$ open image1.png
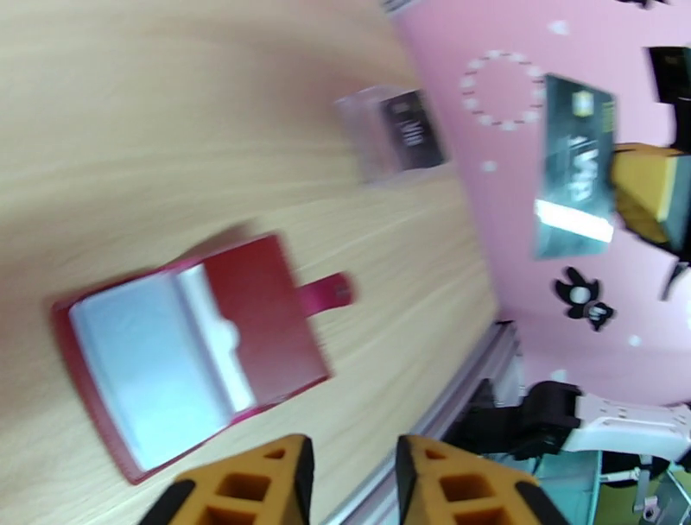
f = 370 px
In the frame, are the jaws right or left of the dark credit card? Left
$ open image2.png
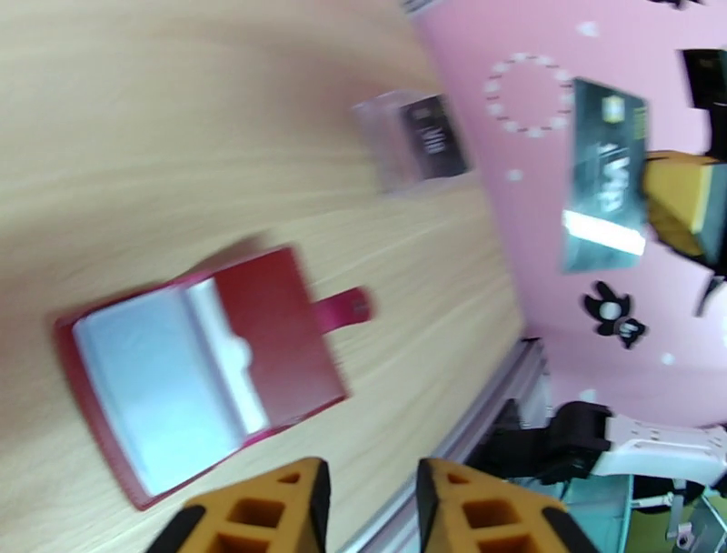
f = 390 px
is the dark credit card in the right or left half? Right
